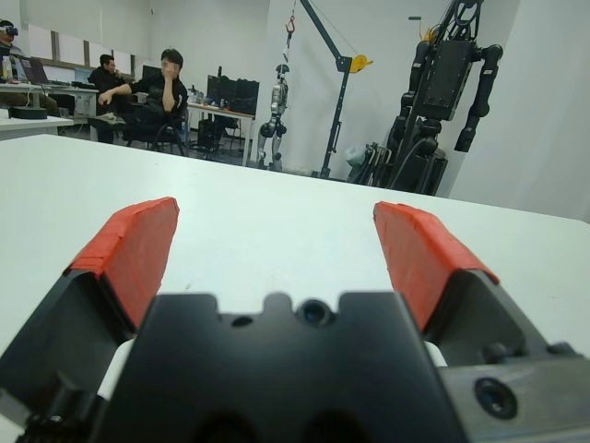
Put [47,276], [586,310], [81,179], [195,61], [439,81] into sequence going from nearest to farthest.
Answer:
[47,276] < [586,310] < [81,179] < [439,81] < [195,61]

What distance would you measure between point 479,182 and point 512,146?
1.281 ft

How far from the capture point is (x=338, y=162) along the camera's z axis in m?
3.54

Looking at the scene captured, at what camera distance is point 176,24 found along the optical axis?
4104 mm

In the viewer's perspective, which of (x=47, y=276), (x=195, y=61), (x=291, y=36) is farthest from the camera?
(x=195, y=61)

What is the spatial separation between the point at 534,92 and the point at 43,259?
3413 millimetres

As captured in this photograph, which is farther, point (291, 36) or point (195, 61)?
point (195, 61)

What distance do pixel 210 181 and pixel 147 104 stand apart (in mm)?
2972

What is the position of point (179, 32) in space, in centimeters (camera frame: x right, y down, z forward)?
(-146.9, -298.0, 413.4)

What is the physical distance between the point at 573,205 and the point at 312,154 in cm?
262.6

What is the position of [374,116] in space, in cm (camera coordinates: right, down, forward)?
(115.0, -135.7, 327.5)

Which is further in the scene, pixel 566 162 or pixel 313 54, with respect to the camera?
pixel 313 54

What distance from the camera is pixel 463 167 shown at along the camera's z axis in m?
2.62

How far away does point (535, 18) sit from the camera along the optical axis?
216.9 centimetres

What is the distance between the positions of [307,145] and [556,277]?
132.20 inches

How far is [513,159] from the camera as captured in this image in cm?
249.5

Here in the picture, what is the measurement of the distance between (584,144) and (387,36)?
2121mm

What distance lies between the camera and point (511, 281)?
0.32 meters

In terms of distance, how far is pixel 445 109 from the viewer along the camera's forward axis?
206.8 centimetres

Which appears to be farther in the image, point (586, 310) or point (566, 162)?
point (566, 162)

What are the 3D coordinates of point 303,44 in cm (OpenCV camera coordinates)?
(30.0, -212.3, 314.6)

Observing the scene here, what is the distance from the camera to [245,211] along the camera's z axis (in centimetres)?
41.0

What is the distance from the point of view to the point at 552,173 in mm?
2444
